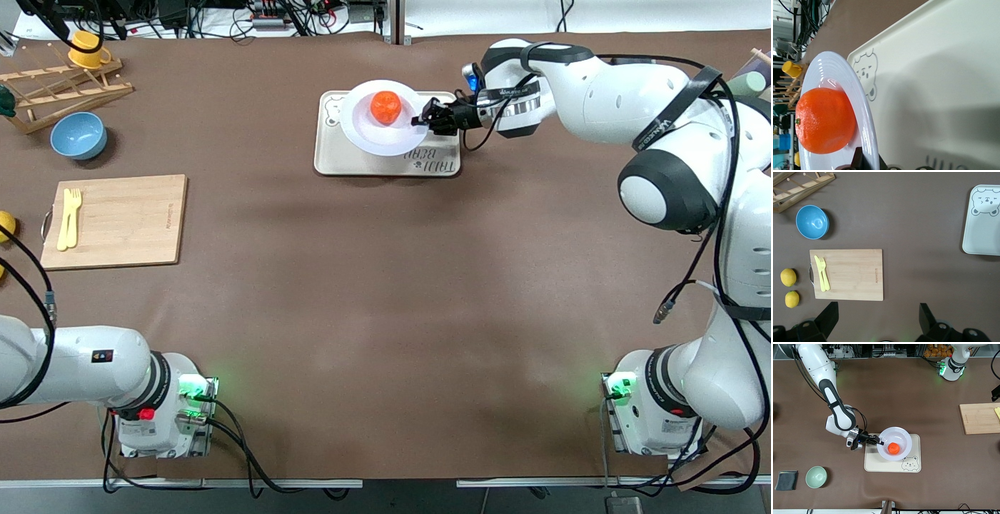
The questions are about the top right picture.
1. Which lies at a shorter distance from the camera: the plate at pixel (866, 133) or the tray at pixel (952, 73)?
plate
2. What's the distance from my viewpoint to the orange at pixel (825, 120)? Answer in mm. Just the number.
161
3. What is the direct line distance between the spot at (783, 102) and the orange at pixel (825, 120)? Answer in mm. Just the number.
995
4. What distance separates the spot at (859, 164) from the camera? Answer in mm. Just the number.
125
5. Which of these is closer to the viewer: the spot at (827, 16) or the spot at (792, 102)?
spot at (827, 16)
6. Please compare the spot at (977, 37) and the spot at (783, 102) and say which is nearer to the camera.
spot at (977, 37)
7. The spot at (994, 169) — depth? Answer in mm. Just the number.
150
8. Find the distance between the spot at (998, 130) and the camera. Answer in mm. Just the number.
149
